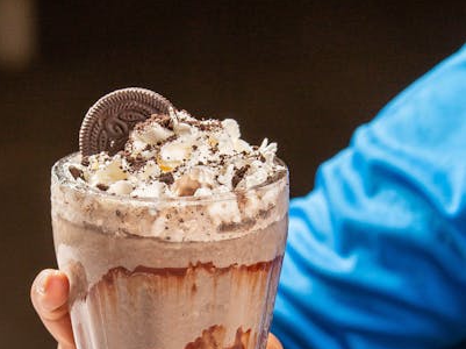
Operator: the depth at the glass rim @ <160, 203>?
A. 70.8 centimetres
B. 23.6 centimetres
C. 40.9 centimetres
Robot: A
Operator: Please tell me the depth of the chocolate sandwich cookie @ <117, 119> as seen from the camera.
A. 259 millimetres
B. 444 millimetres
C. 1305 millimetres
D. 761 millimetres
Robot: D
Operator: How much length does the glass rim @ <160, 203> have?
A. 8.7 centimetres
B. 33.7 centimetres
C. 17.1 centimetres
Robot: A
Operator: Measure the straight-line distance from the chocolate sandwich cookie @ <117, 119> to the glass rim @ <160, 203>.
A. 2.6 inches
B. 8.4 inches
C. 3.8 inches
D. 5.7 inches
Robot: A
